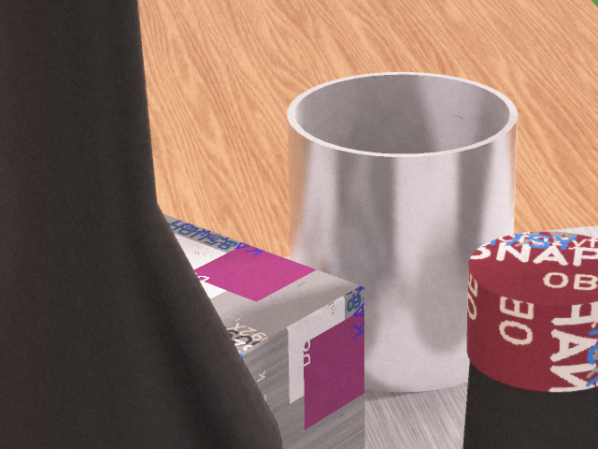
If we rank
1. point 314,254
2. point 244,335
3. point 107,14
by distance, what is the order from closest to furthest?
point 107,14 < point 244,335 < point 314,254

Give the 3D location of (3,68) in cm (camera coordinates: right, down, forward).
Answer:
(-5.1, -2.7, 33.0)

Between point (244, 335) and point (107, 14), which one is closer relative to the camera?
point (107, 14)

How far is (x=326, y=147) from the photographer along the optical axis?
2.405ft

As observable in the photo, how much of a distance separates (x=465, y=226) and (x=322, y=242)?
0.056 m

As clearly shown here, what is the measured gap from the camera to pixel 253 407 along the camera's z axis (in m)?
0.367

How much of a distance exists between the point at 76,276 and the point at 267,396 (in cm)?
27.1

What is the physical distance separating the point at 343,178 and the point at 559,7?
9.644ft

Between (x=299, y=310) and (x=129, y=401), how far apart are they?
274 mm

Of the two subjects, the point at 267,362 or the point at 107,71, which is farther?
the point at 267,362

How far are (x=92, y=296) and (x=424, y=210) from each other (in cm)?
40.0

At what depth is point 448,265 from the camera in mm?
745

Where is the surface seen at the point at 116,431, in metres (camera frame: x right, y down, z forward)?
(-0.033, 0.037, 0.342)

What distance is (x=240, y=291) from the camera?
0.628m

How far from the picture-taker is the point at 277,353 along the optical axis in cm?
60.4

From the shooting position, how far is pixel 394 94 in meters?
0.806

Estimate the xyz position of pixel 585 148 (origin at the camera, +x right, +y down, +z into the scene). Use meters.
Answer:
(0.446, -0.118, 2.993)

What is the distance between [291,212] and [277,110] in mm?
2394

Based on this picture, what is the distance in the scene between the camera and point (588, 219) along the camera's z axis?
2.755 meters

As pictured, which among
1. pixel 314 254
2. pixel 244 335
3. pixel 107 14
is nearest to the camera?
pixel 107 14

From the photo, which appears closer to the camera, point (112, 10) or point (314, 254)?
point (112, 10)

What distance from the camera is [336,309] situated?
622mm

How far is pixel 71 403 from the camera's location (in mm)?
341
